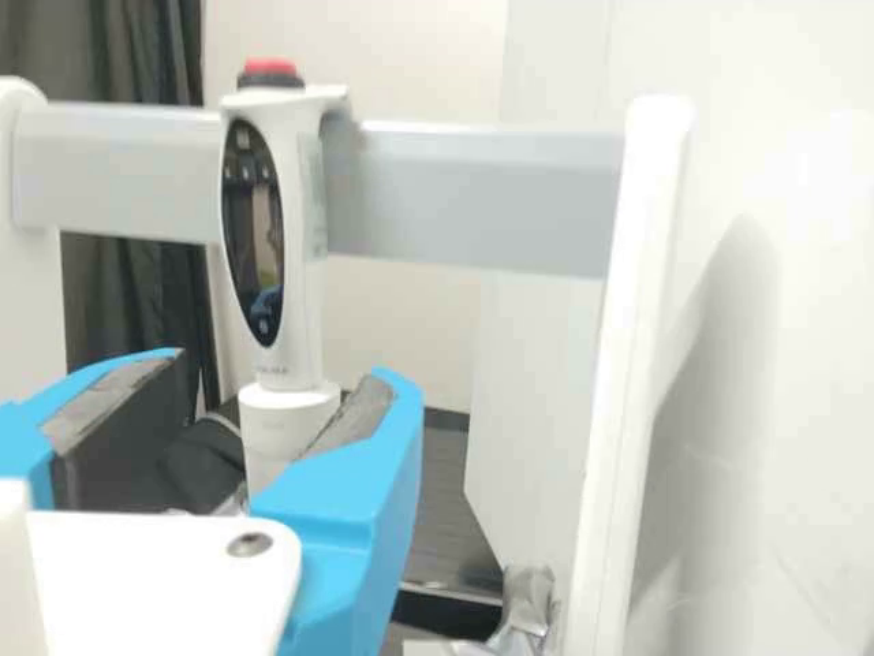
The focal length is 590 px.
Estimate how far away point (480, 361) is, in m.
0.509
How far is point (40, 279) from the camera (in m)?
0.277
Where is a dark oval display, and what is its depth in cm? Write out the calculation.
Location: (250, 185)
Endpoints: (244, 121), (263, 344)
Size in the image = sqrt((263 - 244)^2 + (344 - 121)^2) = 224 px
Real size: about 7.9 cm
Distance = focal length * real size / size in the image = 590 * 7.9 / 224 = 20.8 cm
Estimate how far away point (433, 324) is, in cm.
112.0
